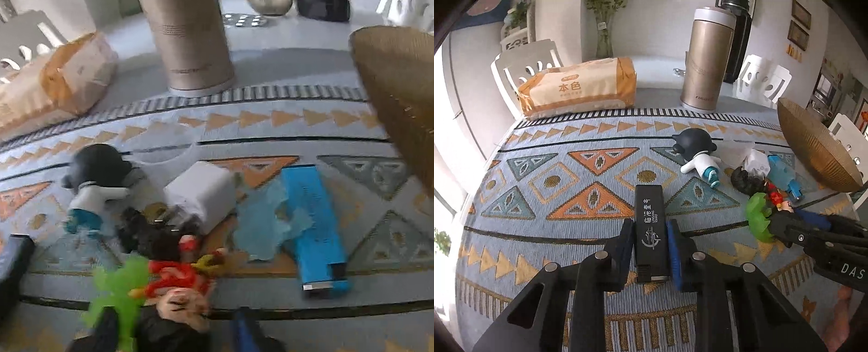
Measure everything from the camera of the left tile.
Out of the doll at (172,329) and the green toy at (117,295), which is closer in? the doll
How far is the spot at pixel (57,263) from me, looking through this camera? 157 millimetres
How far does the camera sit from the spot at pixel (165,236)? 137 millimetres
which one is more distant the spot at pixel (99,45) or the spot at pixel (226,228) the spot at pixel (99,45)
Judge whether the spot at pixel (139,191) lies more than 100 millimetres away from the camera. yes
